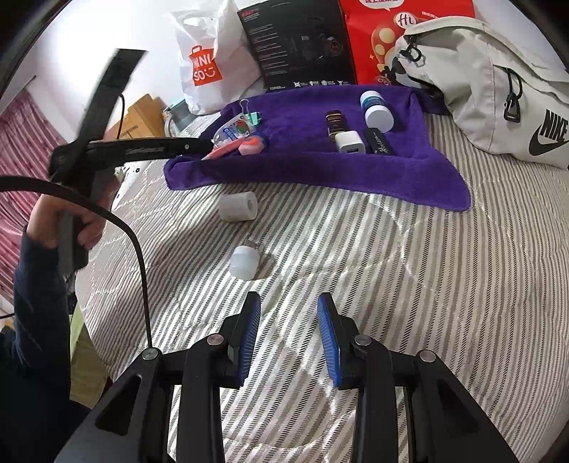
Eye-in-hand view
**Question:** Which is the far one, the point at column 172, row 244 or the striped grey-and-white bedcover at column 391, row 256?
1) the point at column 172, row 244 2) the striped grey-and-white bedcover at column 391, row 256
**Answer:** 1)

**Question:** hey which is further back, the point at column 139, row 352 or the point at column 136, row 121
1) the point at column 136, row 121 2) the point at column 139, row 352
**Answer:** 1)

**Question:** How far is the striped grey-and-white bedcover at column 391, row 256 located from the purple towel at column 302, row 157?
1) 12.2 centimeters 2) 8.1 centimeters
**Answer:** 1)

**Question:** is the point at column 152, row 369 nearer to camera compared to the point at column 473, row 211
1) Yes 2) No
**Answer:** 1)

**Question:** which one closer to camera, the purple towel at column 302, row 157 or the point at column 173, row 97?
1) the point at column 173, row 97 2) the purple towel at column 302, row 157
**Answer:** 2)

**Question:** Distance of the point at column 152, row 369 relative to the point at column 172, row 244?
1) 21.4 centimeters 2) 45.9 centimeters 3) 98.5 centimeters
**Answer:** 1)

